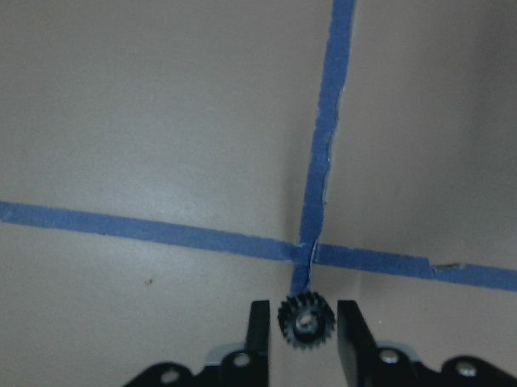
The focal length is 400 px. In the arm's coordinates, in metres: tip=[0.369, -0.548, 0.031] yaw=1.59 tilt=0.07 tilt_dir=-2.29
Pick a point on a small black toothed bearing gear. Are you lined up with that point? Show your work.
Small black toothed bearing gear: pixel (307, 321)
Where the gripper would land: (303, 324)
Offset right in the image ~ 0.002 m
Offset up in the image ~ 0.001 m
Image right, in the arm's axes = (cos(yaw), sin(yaw)) = (cos(1.59), sin(1.59)) = (-0.019, 1.000)
Image up, in the arm's axes = (-sin(yaw), cos(yaw)) = (-1.000, -0.019)
Move = offset right * image right + offset up * image up = 0.002 * (-0.019, 1.000) + 0.001 * (-1.000, -0.019) = (-0.001, 0.002) m
Goal = tip + move = (0.369, -0.548) + (-0.001, 0.002) = (0.368, -0.546) m
Distance to move = sqrt((-0.001)**2 + 0.002**2) = 0.002 m
Lined up (within 0.02 m)? 0.002 < 0.02, so yes
